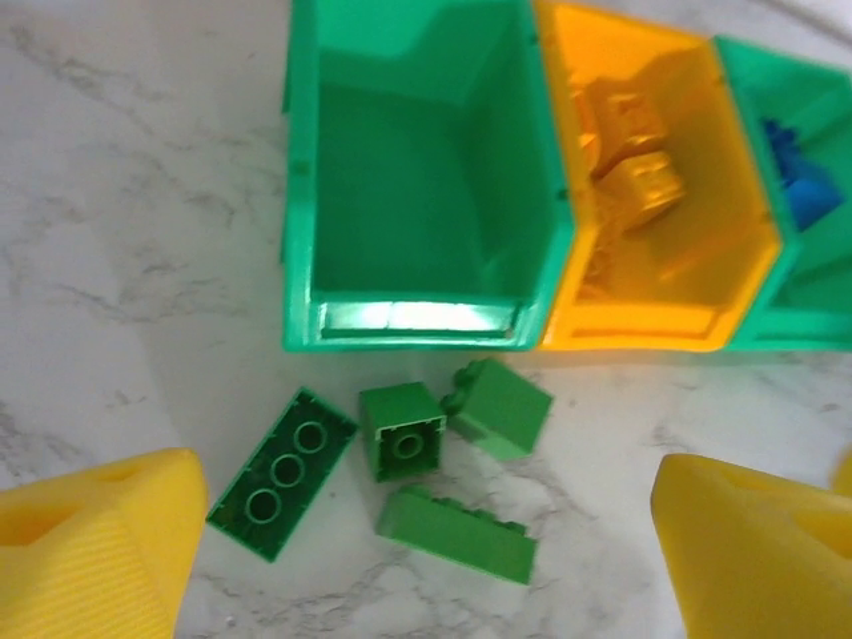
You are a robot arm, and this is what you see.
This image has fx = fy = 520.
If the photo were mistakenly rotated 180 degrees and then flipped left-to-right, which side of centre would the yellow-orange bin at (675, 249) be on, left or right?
right
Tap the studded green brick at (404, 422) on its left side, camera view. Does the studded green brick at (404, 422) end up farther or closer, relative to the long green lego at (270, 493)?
farther
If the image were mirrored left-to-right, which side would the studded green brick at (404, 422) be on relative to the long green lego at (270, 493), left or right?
left
